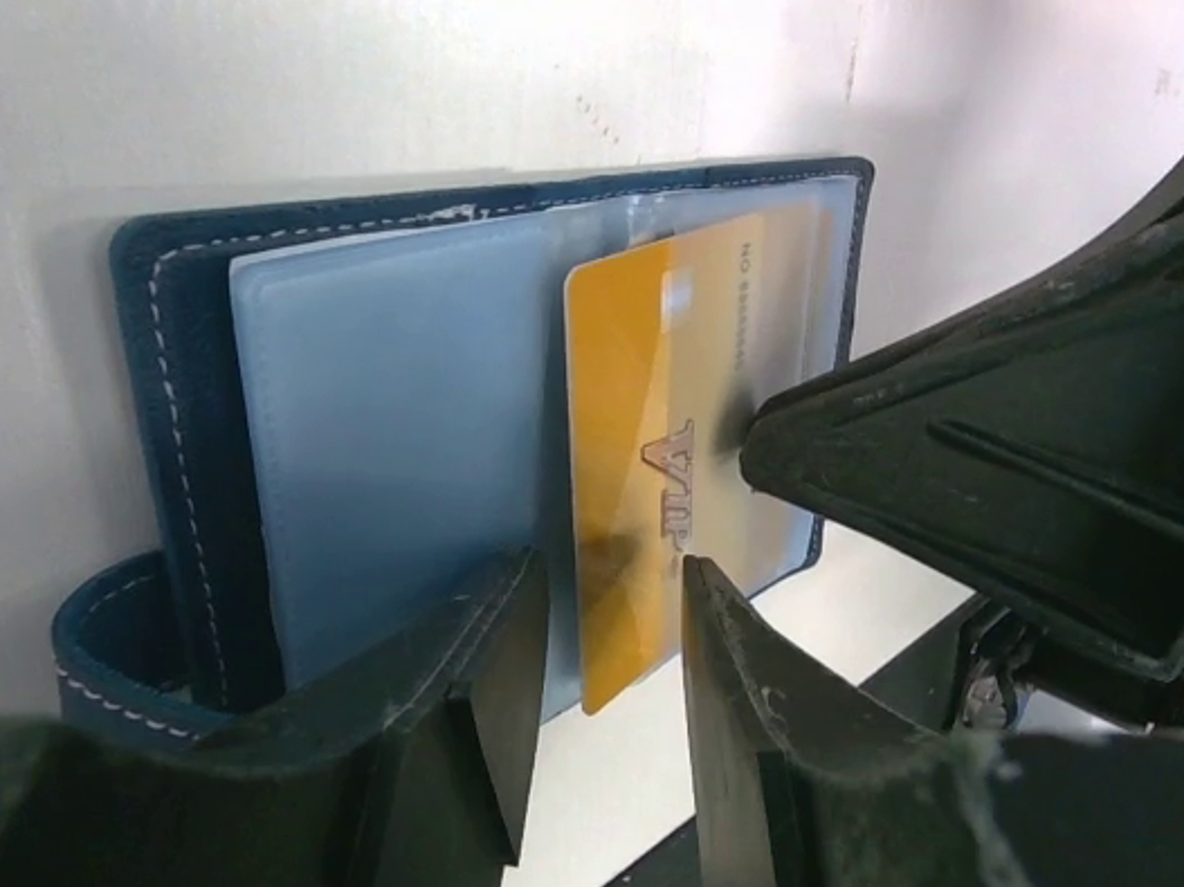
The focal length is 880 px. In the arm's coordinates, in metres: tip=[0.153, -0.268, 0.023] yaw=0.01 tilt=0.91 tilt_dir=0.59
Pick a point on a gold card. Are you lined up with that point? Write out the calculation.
Gold card: pixel (659, 439)
Spot straight below the gripper: (584, 552)
Offset right in the image ≈ 0.020 m
Offset up in the image ≈ 0.015 m
Image right, in the arm's axes = (cos(yaw), sin(yaw)) = (cos(0.01), sin(0.01)) = (1.000, 0.010)
Image up, in the arm's axes = (-sin(yaw), cos(yaw)) = (-0.010, 1.000)
Move = offset right * image right + offset up * image up = 0.020 * (1.000, 0.010) + 0.015 * (-0.010, 1.000) = (0.020, 0.015) m
Goal = tip + move = (0.153, -0.268) + (0.020, 0.015) = (0.173, -0.253) m
Length of the move = sqrt(0.020^2 + 0.015^2) = 0.025 m
Lined up (within 0.02 m)? 0.025 >= 0.02, so no
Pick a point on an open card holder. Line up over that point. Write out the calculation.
Open card holder: pixel (158, 371)
Spot straight below the gripper: (584, 552)
Offset right in the image ≈ -0.060 m
Offset up in the image ≈ 0.048 m
Image right, in the arm's axes = (cos(yaw), sin(yaw)) = (cos(0.01), sin(0.01)) = (1.000, 0.010)
Image up, in the arm's axes = (-sin(yaw), cos(yaw)) = (-0.010, 1.000)
Move = offset right * image right + offset up * image up = -0.060 * (1.000, 0.010) + 0.048 * (-0.010, 1.000) = (-0.060, 0.047) m
Goal = tip + move = (0.153, -0.268) + (-0.060, 0.047) = (0.093, -0.221) m
Length of the move = sqrt((-0.060)^2 + 0.047^2) = 0.076 m
Lined up to begin with (within 0.02 m)? 0.076 >= 0.02, so no
